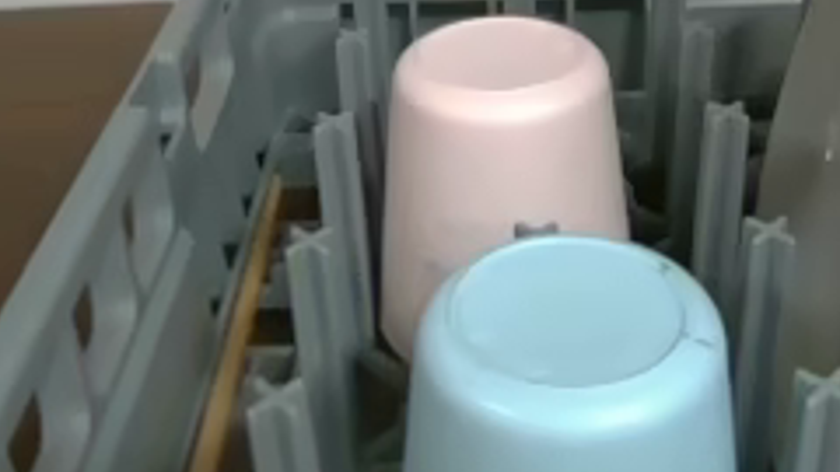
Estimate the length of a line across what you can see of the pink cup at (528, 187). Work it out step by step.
True size ≈ 6.3 cm
Edges: (386, 187), (621, 187)
Size in the image = 621 − 386 = 235 px
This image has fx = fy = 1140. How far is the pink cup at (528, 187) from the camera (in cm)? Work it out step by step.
Depth = focal length × true size ÷ size in the image = 1140 × 6.3 ÷ 235 = 30.6 cm
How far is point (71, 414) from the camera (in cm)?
24.7
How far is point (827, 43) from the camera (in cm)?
33.2
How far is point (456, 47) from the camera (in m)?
0.31
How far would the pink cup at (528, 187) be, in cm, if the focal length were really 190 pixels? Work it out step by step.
Depth = focal length × true size ÷ size in the image = 190 × 6.3 ÷ 235 = 5.1 cm
